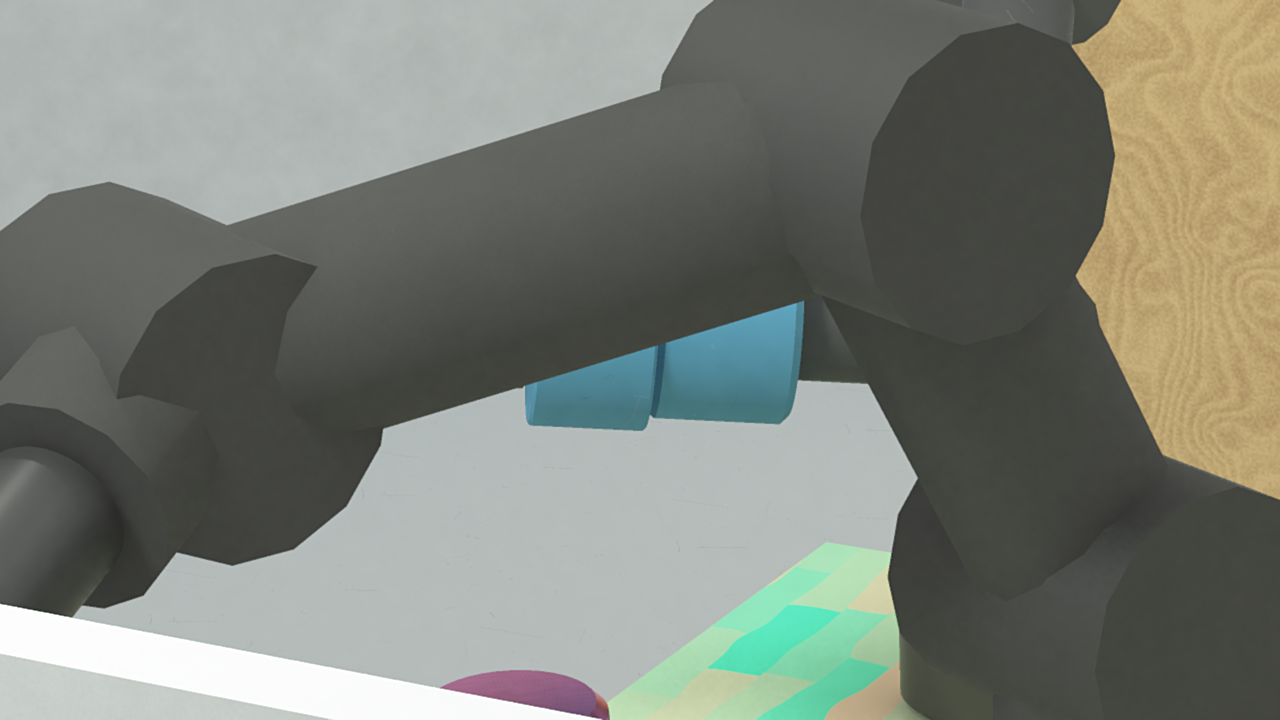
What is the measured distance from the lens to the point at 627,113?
3.819 ft

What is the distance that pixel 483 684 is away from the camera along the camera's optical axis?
55.15 inches

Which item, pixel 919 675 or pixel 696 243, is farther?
pixel 919 675

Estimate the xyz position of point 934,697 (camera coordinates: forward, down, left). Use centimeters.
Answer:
(164.8, 13.4, -11.7)

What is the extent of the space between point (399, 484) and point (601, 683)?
53.6 centimetres

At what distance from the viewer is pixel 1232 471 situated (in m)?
2.33

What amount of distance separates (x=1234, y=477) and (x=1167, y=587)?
113.7 centimetres

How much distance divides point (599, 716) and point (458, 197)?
27.4 cm

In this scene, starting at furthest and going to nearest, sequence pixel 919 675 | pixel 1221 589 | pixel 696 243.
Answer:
pixel 919 675 → pixel 1221 589 → pixel 696 243

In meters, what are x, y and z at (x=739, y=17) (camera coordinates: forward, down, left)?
(1.173, -0.097, -0.028)

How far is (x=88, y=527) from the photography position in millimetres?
1121

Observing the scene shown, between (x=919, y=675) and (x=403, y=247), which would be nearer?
(x=403, y=247)

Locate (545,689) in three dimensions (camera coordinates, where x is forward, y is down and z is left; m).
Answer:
(1.395, 0.111, 0.032)

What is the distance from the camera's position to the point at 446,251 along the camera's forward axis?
115.4 centimetres

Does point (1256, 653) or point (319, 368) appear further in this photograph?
point (1256, 653)

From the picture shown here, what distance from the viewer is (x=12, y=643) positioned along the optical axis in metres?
0.80

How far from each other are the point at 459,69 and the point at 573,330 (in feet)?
10.12

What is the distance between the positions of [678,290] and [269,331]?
0.12 m

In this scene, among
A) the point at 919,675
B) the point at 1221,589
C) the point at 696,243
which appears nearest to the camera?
the point at 696,243

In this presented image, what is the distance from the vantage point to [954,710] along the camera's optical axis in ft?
5.39

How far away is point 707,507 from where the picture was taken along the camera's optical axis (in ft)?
12.63

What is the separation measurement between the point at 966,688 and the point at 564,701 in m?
0.30

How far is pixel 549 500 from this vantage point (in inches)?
152.89
